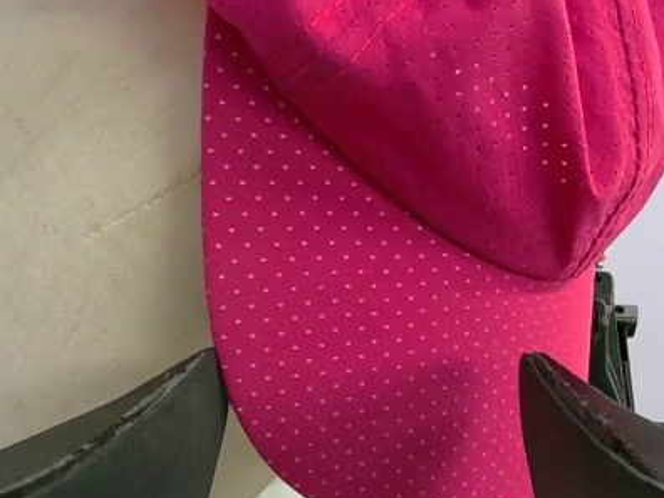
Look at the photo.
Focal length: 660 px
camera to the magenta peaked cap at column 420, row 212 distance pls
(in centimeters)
14.8 centimeters
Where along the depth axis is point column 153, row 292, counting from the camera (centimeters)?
16.3 centimeters
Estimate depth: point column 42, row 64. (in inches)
6.6 inches
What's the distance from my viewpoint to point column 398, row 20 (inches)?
5.3 inches
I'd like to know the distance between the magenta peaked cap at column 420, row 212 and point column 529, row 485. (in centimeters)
7.5 centimeters
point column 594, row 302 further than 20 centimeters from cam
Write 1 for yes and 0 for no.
1
